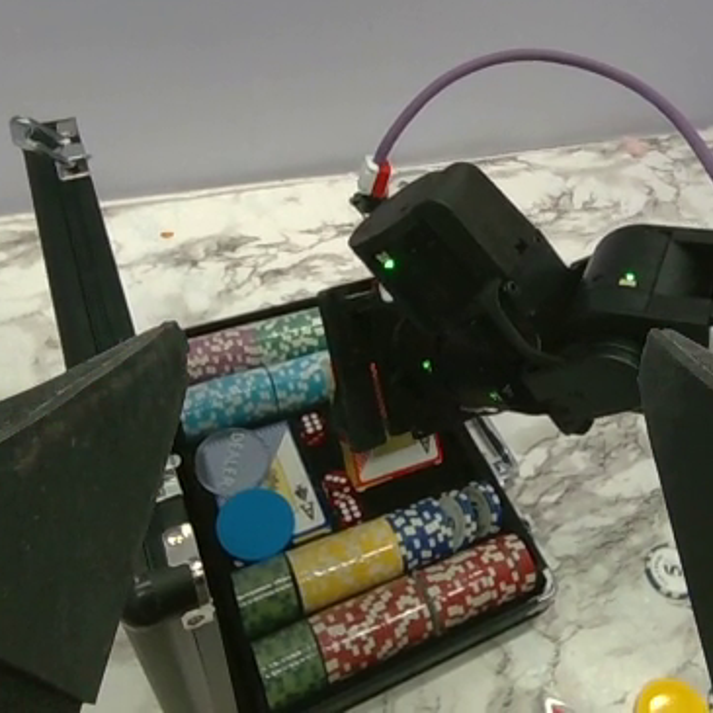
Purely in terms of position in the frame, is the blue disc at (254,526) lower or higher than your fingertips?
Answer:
lower
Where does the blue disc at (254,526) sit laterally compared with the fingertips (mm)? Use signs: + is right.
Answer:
-117
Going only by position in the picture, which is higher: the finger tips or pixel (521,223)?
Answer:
pixel (521,223)
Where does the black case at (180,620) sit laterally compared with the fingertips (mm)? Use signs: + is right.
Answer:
-87
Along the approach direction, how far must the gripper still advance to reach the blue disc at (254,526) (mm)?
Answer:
100
